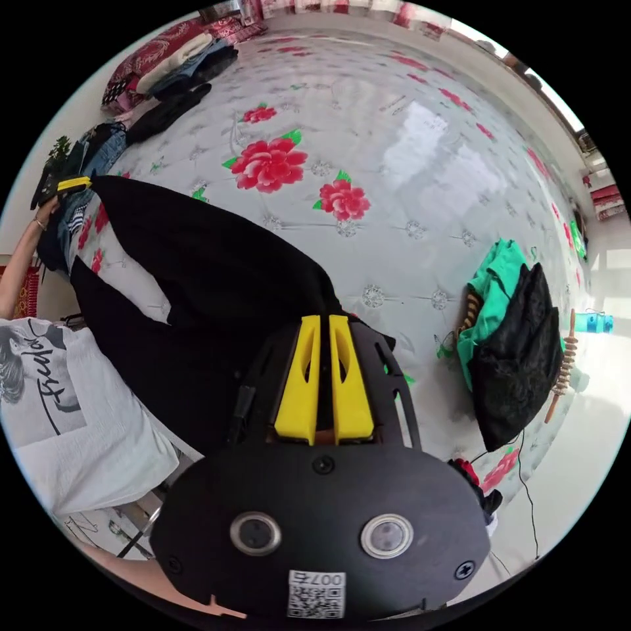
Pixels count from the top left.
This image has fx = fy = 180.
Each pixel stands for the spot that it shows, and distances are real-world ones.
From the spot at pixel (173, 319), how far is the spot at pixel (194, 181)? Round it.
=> 27 cm
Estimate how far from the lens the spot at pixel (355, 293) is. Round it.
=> 26 cm
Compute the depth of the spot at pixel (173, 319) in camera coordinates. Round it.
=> 27 cm
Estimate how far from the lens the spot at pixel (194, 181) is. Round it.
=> 25 cm
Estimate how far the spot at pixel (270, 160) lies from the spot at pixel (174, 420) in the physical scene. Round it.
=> 53 cm
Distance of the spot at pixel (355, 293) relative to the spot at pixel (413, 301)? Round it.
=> 9 cm
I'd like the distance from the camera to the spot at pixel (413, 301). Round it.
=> 26 cm
